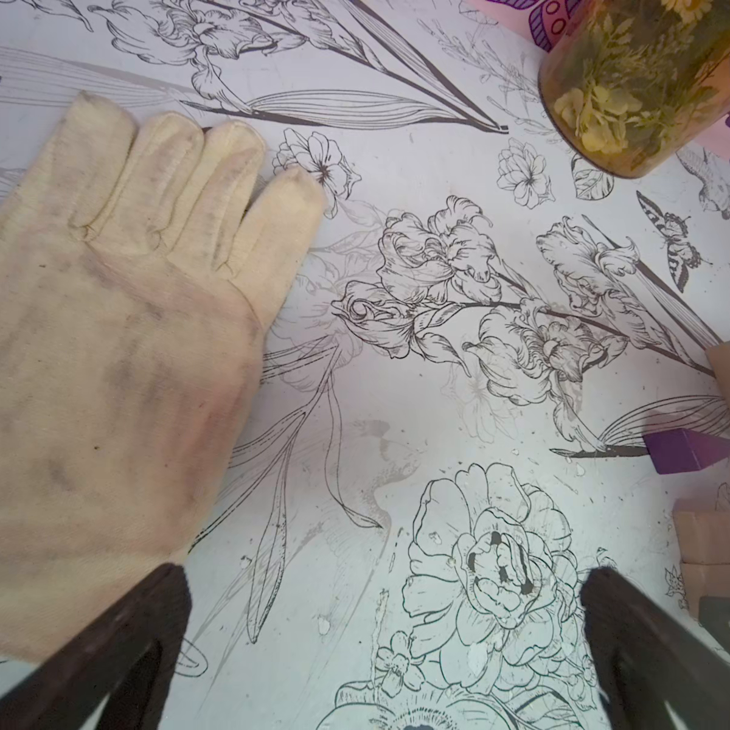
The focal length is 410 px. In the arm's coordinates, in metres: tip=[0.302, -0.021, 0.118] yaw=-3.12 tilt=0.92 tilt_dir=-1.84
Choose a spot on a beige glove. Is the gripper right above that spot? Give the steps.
Beige glove: pixel (44, 392)
Where the gripper would land: (306, 566)
Error right in the image ≈ -0.115 m
Error up in the image ≈ 0.065 m
Image right, in the arm's axes = (cos(yaw), sin(yaw)) = (cos(-3.12), sin(-3.12)) = (-1.000, -0.022)
Image up, in the arm's axes = (-sin(yaw), cos(yaw)) = (0.022, -1.000)
Move = error right * image right + error up * image up = -0.115 * (-1.000, -0.022) + 0.065 * (0.022, -1.000) = (0.116, -0.062) m
New position = tip + move = (0.302, -0.021) + (0.116, -0.062) = (0.418, -0.083) m
Distance to move = sqrt(0.116^2 + (-0.062)^2) = 0.132 m
Lined up (within 0.02 m)? 0.132 >= 0.02, so no
